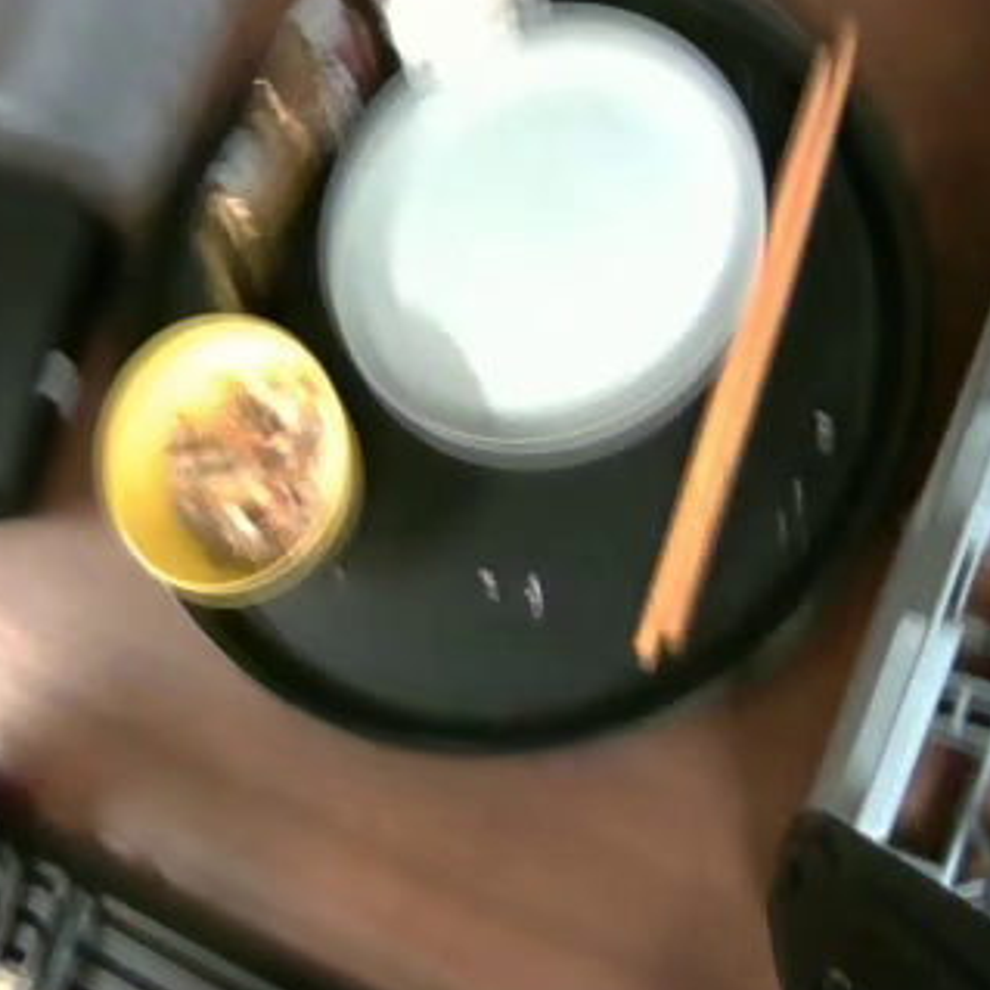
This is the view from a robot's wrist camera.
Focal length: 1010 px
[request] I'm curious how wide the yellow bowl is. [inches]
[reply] Looks like 4.6 inches.
